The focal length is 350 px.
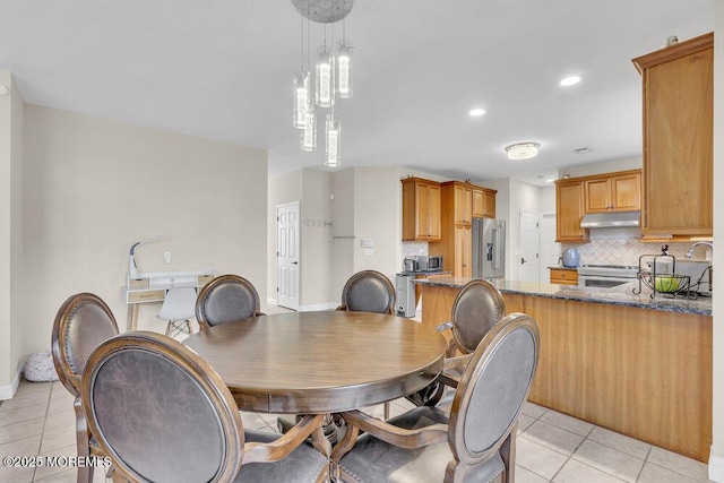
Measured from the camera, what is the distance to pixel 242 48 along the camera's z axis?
7.79 feet

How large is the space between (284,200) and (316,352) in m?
5.31

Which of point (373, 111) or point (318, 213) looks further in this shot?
point (318, 213)

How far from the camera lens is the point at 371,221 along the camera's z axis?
19.3ft

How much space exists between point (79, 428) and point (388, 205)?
4936mm

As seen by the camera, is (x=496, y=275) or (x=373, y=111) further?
(x=496, y=275)

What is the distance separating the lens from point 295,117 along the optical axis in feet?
6.91

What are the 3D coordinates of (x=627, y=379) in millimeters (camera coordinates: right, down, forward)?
(1664, 866, 2225)

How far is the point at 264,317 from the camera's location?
234cm

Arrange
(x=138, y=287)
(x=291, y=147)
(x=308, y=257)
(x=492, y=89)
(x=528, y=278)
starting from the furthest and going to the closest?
(x=528, y=278), (x=308, y=257), (x=291, y=147), (x=138, y=287), (x=492, y=89)

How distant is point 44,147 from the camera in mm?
3332

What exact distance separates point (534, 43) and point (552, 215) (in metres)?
6.03

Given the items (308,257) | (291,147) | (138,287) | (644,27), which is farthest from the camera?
(308,257)

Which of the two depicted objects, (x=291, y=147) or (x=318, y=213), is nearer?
(x=291, y=147)

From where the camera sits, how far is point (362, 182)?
19.3 feet

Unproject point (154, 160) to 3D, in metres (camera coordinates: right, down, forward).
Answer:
(-2.30, -0.90, 3.94)

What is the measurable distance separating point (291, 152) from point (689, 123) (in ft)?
13.7

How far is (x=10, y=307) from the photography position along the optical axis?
275 centimetres

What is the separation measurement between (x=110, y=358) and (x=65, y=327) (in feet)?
2.48

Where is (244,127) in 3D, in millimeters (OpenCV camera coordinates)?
(-1284, -1253, 3891)

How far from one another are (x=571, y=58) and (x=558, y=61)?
0.08 meters

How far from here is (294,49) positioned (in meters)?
2.40

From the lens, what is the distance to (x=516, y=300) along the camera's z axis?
278 cm
